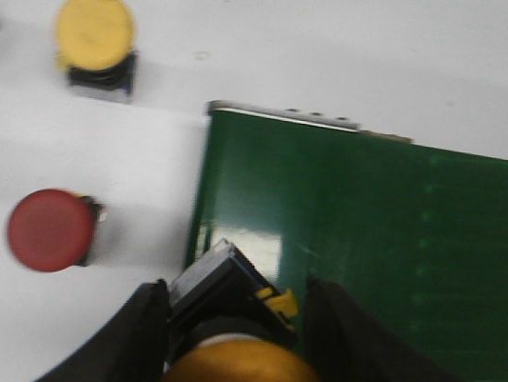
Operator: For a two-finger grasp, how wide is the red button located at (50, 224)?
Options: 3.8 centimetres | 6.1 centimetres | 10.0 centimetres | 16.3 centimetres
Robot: 3.8 centimetres
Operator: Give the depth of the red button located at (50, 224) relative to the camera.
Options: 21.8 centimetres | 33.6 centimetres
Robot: 21.8 centimetres
